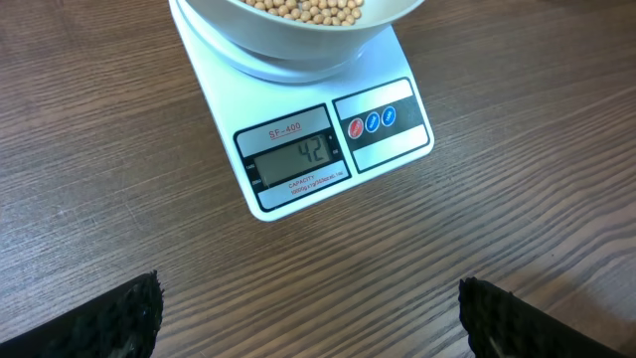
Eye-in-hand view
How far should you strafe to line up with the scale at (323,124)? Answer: 3 mm right
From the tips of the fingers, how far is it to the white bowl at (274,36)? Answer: 117 mm
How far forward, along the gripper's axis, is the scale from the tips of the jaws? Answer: 147 mm
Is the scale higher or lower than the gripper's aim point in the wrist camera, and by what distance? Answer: 8 mm up
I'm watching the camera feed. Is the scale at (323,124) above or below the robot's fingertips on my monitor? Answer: above
